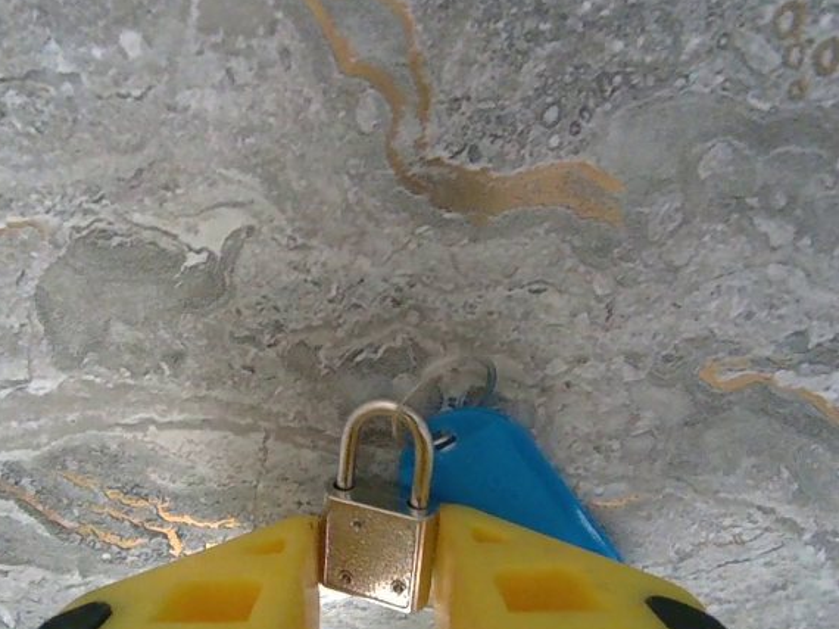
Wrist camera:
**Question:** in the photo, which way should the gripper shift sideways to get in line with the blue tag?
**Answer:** right

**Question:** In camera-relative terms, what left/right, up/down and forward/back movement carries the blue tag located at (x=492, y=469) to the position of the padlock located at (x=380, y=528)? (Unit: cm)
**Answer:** left by 1.7 centimeters, down by 0.9 centimeters, back by 0.1 centimeters

